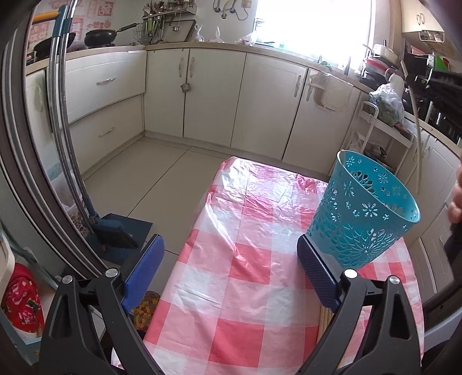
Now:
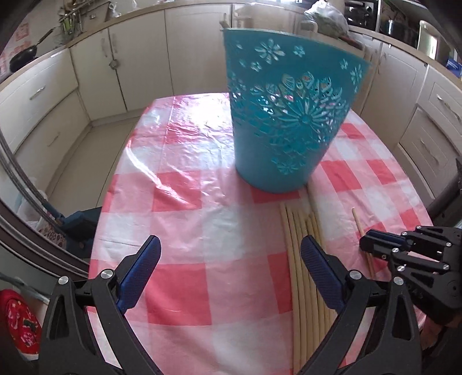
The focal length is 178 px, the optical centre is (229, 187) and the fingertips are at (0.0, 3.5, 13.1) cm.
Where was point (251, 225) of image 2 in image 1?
[299, 304]
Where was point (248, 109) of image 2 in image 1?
[335, 232]
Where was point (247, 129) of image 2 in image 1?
[326, 241]
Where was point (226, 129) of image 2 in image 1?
[294, 216]
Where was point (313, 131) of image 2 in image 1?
[366, 257]
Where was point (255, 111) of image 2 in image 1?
[339, 236]
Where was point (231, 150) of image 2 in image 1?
[296, 239]
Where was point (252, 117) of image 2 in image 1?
[334, 238]
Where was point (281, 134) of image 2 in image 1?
[348, 254]
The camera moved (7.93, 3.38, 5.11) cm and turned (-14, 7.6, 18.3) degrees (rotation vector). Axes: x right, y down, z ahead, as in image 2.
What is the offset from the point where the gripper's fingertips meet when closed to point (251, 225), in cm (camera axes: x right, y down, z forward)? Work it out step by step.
Same point in image 1: (299, 304)
Lens distortion: too large to triangulate
Depth by eye: about 17.0 cm
Right of the camera = (x - centre x) * depth / focal length = (251 - 229) * 17.0 / 178 = 2.1 cm
Down from the camera = (y - centre y) * depth / focal length = (225 - 187) * 17.0 / 178 = 3.6 cm
Offset = (right, down, depth) - fingertips = (2.1, 3.6, 17.0) - (0.0, 3.5, 13.1) = (2.1, 0.1, 3.9) cm
If I closed now, would that point be between the fingertips? no
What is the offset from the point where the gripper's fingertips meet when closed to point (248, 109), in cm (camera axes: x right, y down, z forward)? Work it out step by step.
Same point in image 1: (335, 232)
Lens distortion: too large to triangulate
Depth by eye: about 12.9 cm
Right of the camera: about 1.5 cm
Down from the camera: about -6.1 cm
Offset = (right, down, depth) - fingertips = (1.5, -6.1, 12.9) - (0.0, 3.5, 13.1) = (1.5, -9.6, -0.2) cm
If I closed now, would that point be between the fingertips? no
